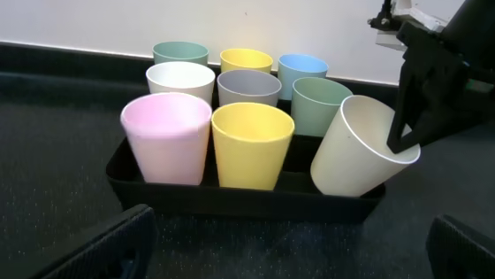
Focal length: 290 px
the depth at the pink cup near (163,118) (m)? Roughly is fine.
0.28 metres
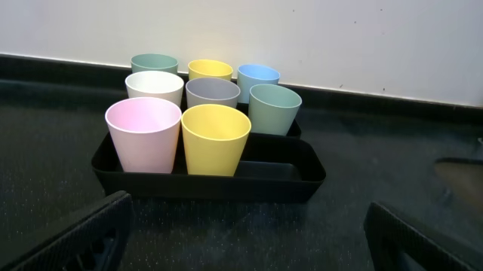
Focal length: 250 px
the depth at the pink cup near (143,117) (m)? Roughly is fine.
0.28 metres
